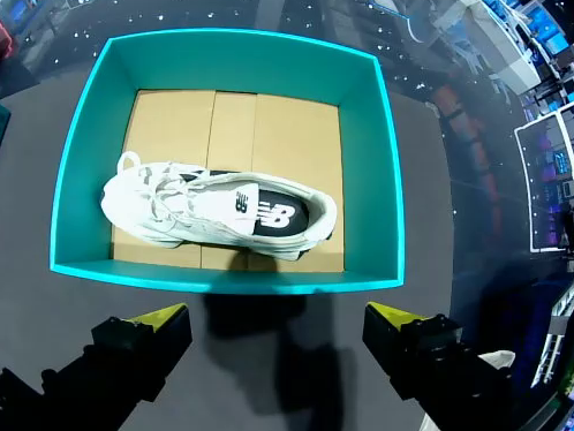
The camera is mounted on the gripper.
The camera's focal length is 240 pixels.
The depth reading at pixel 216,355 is 306 mm.
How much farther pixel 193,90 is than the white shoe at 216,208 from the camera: 103 mm.
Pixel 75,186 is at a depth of 196 mm.
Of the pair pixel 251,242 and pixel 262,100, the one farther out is pixel 262,100.
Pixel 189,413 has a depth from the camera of 277 mm.
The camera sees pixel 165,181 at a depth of 238 mm.
